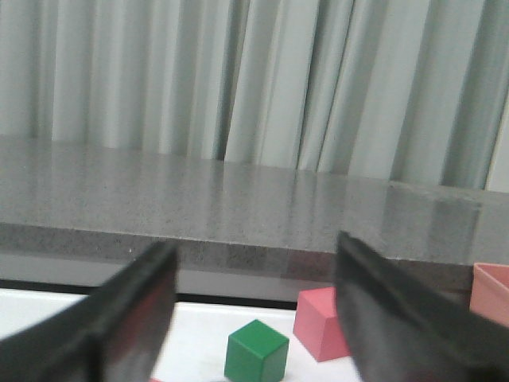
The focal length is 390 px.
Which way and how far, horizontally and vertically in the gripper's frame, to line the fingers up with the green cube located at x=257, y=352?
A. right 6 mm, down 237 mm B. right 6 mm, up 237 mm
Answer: A. right 6 mm, down 237 mm
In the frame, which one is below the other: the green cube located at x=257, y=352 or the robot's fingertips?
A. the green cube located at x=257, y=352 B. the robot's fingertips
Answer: A. the green cube located at x=257, y=352
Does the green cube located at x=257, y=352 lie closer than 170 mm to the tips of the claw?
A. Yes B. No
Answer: B. No
